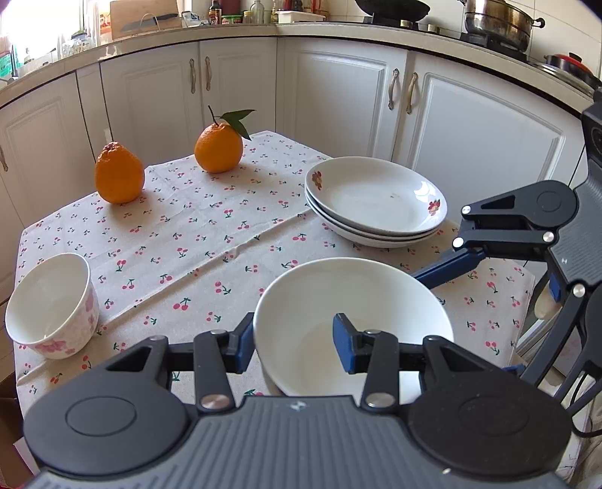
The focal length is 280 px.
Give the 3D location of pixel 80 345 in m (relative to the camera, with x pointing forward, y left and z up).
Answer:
(0.179, 0.188, -0.080)

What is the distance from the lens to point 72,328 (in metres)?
0.161

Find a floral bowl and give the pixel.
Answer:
(53, 305)

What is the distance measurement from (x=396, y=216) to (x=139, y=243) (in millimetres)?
329

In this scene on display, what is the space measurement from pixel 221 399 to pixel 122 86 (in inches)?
41.42

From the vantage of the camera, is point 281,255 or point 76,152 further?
point 76,152

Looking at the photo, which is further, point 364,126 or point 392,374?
point 364,126

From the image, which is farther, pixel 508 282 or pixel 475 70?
pixel 475 70

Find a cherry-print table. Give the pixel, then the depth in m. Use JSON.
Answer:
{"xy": [211, 233], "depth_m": 0.320}

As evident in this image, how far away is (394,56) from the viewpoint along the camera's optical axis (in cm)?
68.0

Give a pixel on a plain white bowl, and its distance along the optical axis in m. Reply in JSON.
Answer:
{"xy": [350, 301], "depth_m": 0.188}

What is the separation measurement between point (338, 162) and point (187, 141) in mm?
871

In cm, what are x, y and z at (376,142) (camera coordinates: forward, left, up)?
(91.6, -27.8, 39.3)

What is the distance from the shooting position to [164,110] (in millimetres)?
865

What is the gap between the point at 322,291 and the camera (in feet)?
0.605

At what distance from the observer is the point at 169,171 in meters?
0.439

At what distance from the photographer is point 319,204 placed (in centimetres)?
29.3

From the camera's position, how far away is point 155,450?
3.7 centimetres

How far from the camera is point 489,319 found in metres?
0.240

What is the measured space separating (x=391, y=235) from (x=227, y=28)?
1029 millimetres
